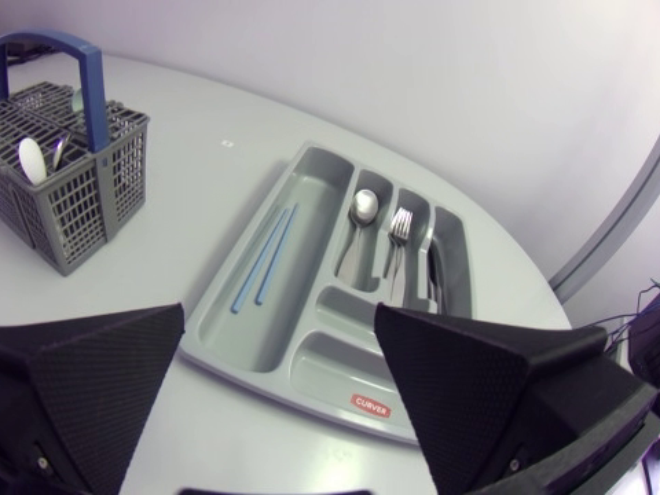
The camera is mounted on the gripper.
[request] What depth does the camera see the surface at (95, 283) at? Give it in meters.
[reply] about 0.241 m
[request] What depth does the camera see the surface at (266, 84) at? Give it in meters.
[reply] about 0.666 m
[request] What depth does the camera see the surface at (393, 275) at? Give it in meters.
[reply] about 0.402 m
